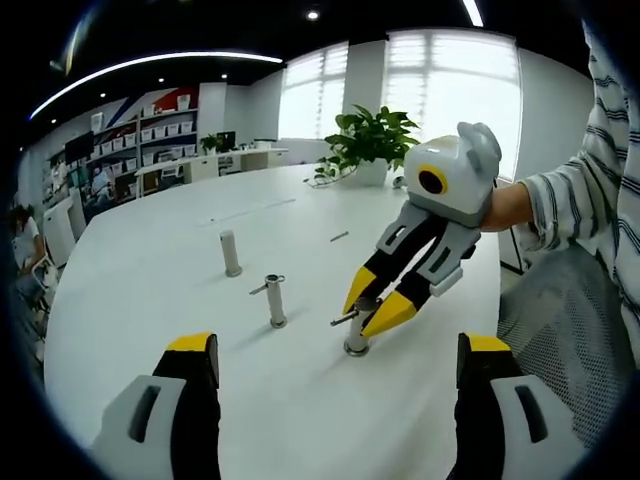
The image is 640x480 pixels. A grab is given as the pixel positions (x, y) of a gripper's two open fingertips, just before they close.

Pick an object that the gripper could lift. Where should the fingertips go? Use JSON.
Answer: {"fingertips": [[257, 296], [291, 309]]}

